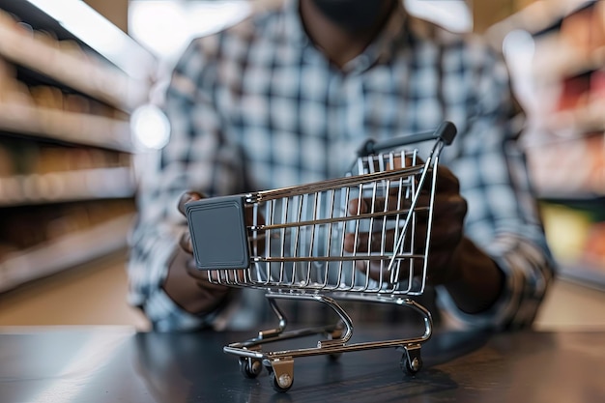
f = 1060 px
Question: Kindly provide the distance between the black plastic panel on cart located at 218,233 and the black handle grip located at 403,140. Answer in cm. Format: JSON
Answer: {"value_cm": 18.0}

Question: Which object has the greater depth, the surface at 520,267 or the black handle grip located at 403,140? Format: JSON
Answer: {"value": "surface at 520,267"}

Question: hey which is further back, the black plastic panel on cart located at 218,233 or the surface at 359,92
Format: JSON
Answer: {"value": "surface at 359,92"}

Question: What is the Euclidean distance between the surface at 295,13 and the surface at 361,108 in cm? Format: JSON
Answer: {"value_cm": 13.4}

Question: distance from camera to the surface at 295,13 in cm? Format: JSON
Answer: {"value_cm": 118.2}

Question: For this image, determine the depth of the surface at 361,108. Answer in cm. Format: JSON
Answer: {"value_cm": 115.7}

